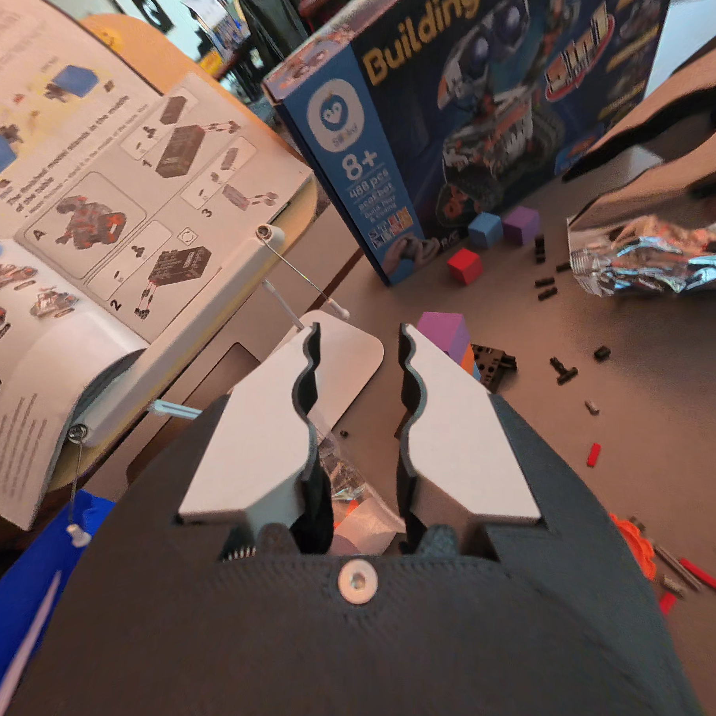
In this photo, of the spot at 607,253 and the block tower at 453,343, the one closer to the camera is the block tower at 453,343.
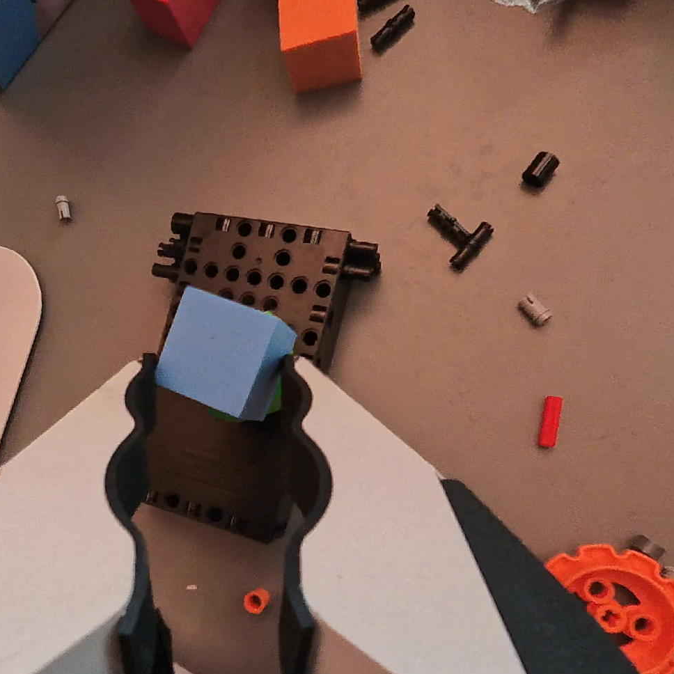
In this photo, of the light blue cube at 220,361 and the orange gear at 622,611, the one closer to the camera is the light blue cube.
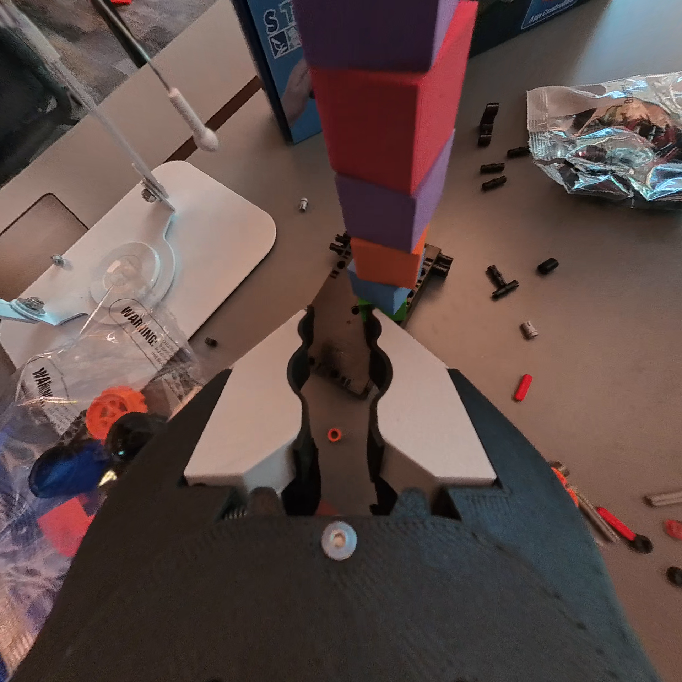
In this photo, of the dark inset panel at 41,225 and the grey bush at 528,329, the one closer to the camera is the grey bush.
